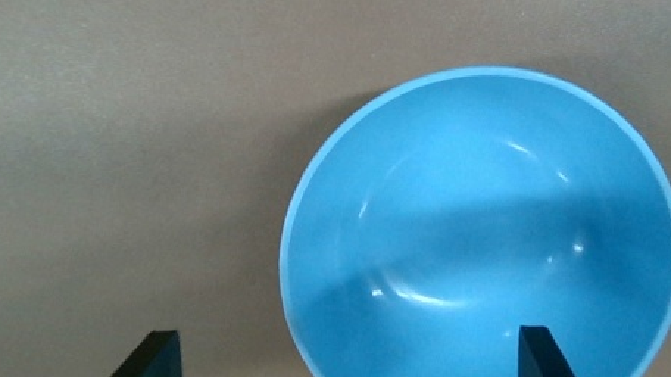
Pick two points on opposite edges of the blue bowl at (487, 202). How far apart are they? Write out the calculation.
True size ≈ 13.4 cm
Edge pixels: (303, 358), (654, 156)
Size in pixels = √((654 − 303)² + (358 − 156)²) = 405 px
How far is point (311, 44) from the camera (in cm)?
23.2
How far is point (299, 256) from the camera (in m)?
0.196
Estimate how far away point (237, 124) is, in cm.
23.5
